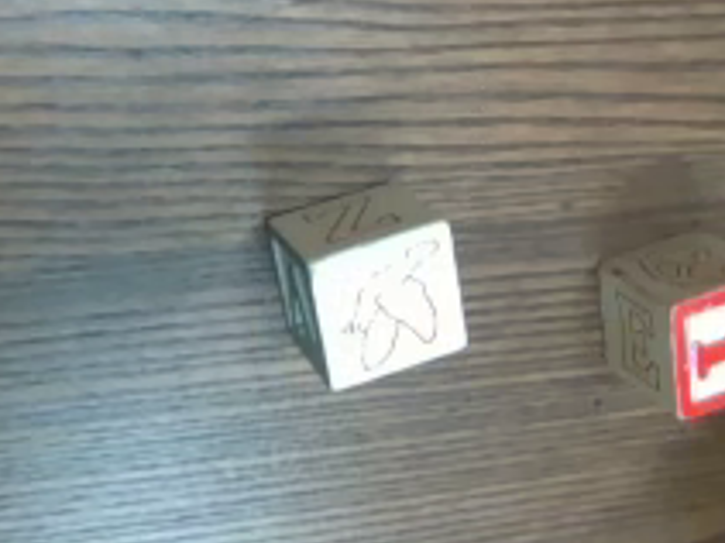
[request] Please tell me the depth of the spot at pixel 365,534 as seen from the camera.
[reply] 11.1 in
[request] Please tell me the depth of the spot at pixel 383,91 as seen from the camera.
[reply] 9.6 in
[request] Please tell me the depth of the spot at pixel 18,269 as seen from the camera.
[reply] 9.0 in
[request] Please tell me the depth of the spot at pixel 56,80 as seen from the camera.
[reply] 8.6 in
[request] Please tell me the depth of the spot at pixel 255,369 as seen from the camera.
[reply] 10.0 in
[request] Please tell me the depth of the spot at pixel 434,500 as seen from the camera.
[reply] 11.2 in
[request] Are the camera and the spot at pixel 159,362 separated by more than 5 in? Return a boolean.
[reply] True
